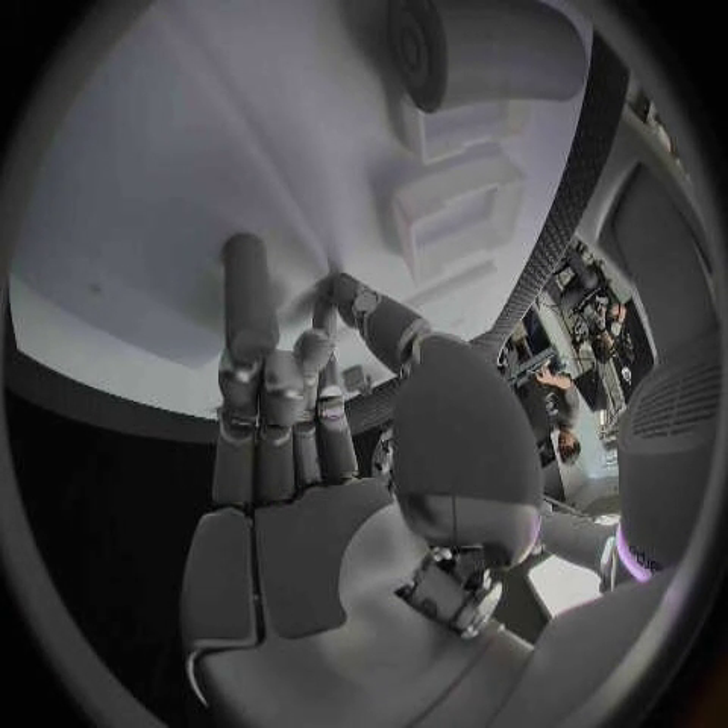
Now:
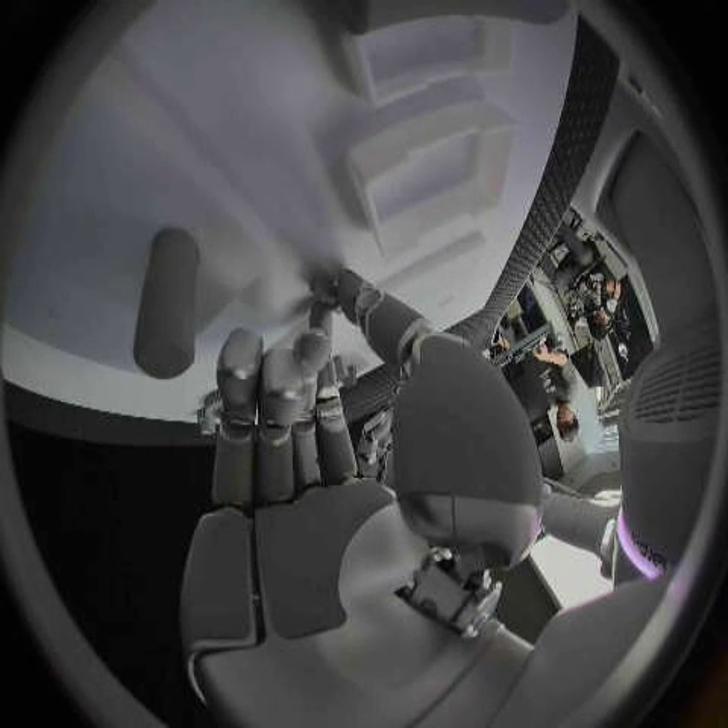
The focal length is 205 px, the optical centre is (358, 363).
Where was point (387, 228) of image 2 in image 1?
[418, 256]
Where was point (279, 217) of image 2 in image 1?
[333, 239]
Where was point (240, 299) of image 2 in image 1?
[285, 304]
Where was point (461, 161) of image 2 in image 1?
[481, 204]
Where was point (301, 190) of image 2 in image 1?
[354, 219]
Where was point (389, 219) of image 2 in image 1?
[419, 249]
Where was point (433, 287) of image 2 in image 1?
[449, 308]
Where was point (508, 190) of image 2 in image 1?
[518, 226]
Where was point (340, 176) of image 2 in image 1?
[386, 211]
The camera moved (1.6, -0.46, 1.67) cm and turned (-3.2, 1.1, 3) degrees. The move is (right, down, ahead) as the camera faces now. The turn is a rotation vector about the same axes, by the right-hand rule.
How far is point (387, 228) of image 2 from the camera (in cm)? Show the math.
Match in image 1: (418, 256)
Lens distortion: too large to triangulate
Estimated depth ≈ 9.2 cm
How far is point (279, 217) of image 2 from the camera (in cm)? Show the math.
Match in image 1: (333, 239)
Lens distortion: too large to triangulate
Estimated depth ≈ 7.4 cm
